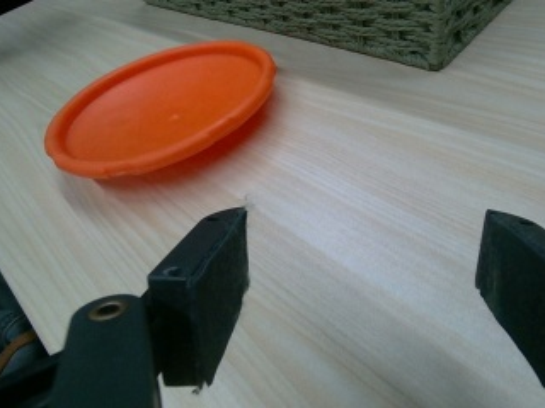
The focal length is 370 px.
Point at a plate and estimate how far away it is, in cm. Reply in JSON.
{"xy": [160, 106], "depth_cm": 26.2}
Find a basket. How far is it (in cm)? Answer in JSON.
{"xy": [367, 26], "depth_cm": 24.6}
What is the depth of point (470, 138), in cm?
19.3
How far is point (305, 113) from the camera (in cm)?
23.5
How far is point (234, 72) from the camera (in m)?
0.266
